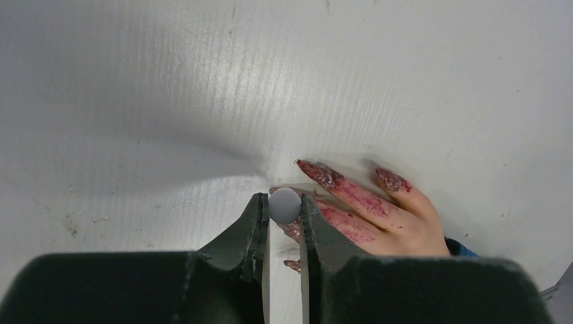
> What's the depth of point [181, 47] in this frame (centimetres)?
12.6 centimetres
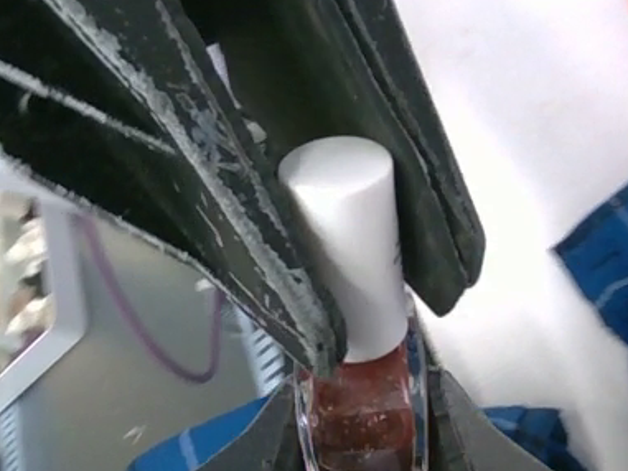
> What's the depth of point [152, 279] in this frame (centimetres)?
66.9 centimetres
